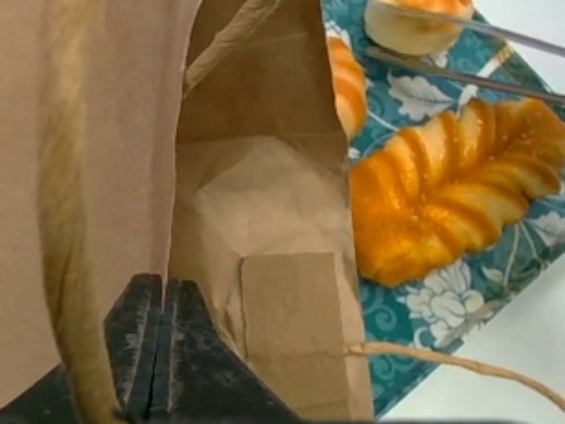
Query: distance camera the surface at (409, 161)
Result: The surface at (409, 161) sits about 48.1 cm away.
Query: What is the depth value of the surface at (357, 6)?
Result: About 59.3 cm.
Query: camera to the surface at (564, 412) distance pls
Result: The camera is 48.5 cm from the surface at (564, 412).
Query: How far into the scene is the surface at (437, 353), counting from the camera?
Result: 46.1 cm from the camera.
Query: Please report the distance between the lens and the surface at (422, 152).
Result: Estimated at 48.9 cm.
